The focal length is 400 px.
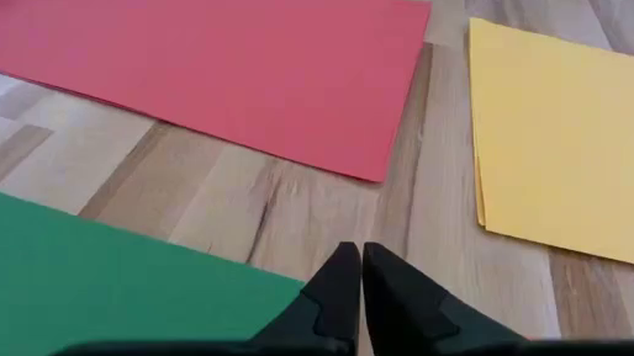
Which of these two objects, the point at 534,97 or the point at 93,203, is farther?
the point at 534,97

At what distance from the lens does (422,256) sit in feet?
0.622

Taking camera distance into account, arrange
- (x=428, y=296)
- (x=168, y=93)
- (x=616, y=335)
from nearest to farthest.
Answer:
(x=428, y=296)
(x=616, y=335)
(x=168, y=93)

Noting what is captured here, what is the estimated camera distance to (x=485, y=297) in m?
0.178

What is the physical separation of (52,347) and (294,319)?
13.2 cm

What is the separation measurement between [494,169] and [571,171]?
5.1 centimetres

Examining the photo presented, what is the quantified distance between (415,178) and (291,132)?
7.5 cm

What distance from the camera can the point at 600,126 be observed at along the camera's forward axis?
27.4 cm

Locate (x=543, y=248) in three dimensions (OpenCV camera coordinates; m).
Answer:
(0.117, 0.036, 0.201)

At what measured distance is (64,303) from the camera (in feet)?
0.512

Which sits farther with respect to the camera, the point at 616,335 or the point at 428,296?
the point at 616,335

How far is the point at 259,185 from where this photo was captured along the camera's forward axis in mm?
207

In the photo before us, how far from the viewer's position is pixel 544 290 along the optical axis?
0.184 m

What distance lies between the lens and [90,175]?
19.8 cm

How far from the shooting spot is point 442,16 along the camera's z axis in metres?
0.352

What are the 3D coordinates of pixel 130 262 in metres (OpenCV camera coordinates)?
(-0.080, 0.036, 0.170)

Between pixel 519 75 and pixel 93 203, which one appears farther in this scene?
pixel 519 75

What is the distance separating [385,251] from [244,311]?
0.088 metres

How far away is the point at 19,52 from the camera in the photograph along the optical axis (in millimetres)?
250

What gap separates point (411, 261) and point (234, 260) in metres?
0.082

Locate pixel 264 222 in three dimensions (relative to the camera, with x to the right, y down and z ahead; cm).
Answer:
(-2.5, 2.1, 19.2)

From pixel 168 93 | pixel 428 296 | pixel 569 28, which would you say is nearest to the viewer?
pixel 428 296

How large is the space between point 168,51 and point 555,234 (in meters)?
0.260
